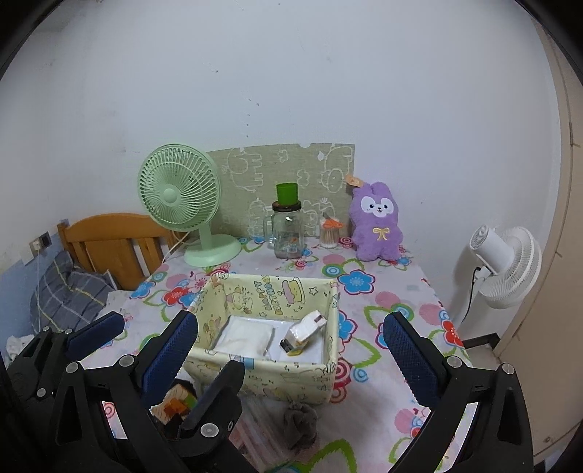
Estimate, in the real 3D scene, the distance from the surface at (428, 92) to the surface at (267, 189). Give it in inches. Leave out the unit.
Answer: 23.2
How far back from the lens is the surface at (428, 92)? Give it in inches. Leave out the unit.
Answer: 17.4
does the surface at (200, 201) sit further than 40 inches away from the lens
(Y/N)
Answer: N
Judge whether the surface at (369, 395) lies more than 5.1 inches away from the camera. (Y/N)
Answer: Y
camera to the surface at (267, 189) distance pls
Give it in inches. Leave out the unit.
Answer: 25.5
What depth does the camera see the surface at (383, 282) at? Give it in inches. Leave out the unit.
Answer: 18.2
